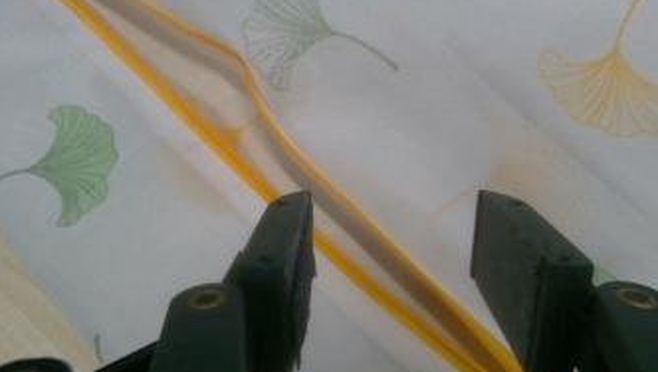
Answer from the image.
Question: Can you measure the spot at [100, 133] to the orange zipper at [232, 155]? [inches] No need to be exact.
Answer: 2

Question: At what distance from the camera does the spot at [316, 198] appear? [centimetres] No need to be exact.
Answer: 17

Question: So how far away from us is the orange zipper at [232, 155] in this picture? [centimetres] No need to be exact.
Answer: 17

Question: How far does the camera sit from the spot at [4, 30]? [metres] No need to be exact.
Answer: 0.20

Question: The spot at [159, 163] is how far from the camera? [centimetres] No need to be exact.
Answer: 17

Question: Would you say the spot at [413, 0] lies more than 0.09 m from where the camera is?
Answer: Yes.

